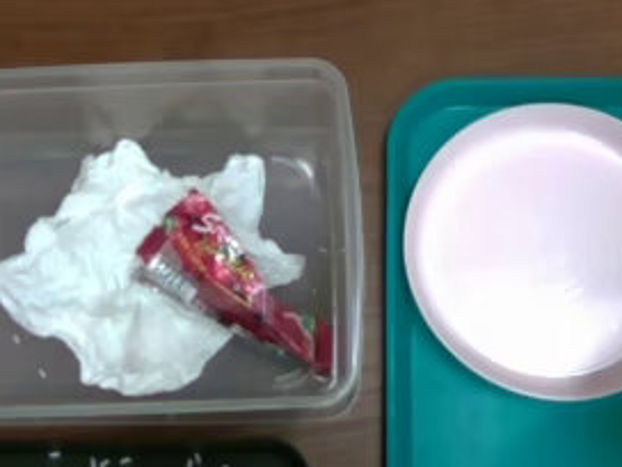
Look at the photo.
farther from lens, point (x=492, y=172) or point (x=332, y=72): point (x=492, y=172)
point (x=565, y=445) observed depth: 44.4cm
point (x=444, y=181) z-depth: 48.1cm
